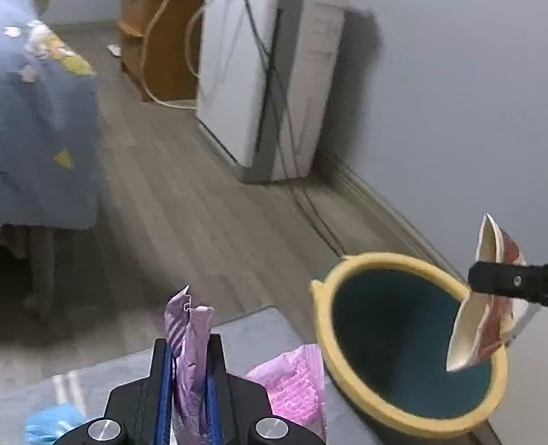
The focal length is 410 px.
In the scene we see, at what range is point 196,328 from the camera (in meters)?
0.103

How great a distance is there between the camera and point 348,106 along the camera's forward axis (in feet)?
3.650

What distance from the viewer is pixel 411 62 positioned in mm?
887

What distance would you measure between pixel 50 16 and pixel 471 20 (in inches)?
112.89

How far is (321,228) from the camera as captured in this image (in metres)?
1.032

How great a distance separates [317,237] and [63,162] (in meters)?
0.633

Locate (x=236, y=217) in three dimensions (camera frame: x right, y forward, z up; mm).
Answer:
(-91, 993, 12)

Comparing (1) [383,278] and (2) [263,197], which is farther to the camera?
(2) [263,197]

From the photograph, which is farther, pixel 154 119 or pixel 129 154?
pixel 154 119

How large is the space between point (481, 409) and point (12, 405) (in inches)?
18.77

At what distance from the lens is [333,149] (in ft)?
3.956

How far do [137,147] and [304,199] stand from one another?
1.743ft

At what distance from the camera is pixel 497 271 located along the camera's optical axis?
20.8 cm

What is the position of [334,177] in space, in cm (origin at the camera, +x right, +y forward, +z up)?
(18.2, 120.1, 13.4)

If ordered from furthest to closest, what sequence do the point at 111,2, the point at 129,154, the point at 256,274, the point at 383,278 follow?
1. the point at 111,2
2. the point at 129,154
3. the point at 256,274
4. the point at 383,278

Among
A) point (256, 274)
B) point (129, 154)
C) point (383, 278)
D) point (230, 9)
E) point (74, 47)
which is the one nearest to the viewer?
point (383, 278)

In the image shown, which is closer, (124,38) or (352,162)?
(352,162)

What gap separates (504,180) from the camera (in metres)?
0.742

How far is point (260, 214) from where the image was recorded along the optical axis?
1.024 meters

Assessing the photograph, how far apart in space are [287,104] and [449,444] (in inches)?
34.00

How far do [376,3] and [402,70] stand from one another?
196 millimetres

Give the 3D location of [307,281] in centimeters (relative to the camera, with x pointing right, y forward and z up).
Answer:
(7.3, 86.5, -12.5)

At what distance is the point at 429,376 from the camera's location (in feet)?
1.835
